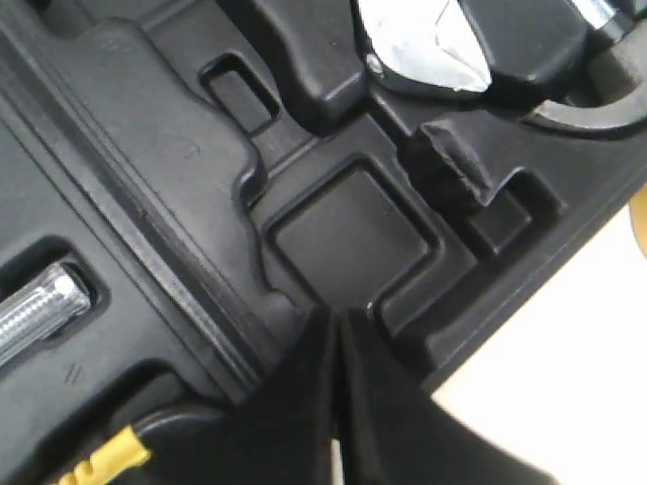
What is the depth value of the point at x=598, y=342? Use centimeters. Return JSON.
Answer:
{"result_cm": 17.2}
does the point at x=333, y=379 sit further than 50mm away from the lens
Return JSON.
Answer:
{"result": true}
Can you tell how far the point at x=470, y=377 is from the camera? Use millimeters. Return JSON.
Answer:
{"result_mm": 163}
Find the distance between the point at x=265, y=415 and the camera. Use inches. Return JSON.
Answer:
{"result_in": 2.8}
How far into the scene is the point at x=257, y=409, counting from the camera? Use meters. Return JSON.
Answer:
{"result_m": 0.073}
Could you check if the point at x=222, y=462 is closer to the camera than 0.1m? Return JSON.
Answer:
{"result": true}
